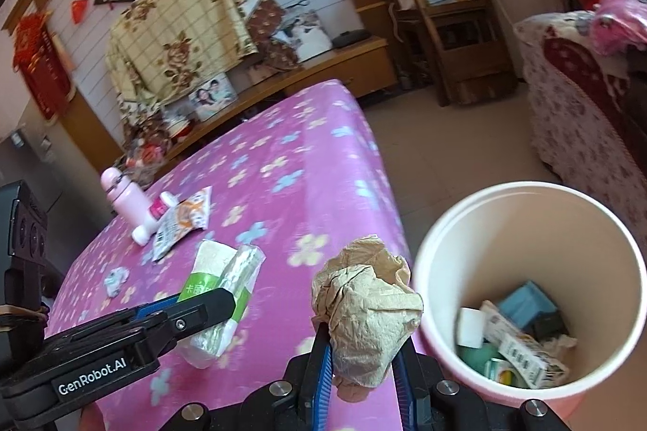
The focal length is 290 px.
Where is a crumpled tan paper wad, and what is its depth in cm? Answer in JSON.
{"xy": [365, 309], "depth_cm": 9.4}
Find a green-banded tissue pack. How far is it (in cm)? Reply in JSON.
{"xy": [224, 282], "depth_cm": 16.6}
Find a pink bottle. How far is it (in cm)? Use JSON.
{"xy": [124, 200], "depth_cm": 43.1}
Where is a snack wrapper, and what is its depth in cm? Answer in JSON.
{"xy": [183, 225], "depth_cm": 39.5}
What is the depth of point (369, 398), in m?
0.164
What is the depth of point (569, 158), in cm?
59.9
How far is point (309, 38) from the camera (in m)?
1.271
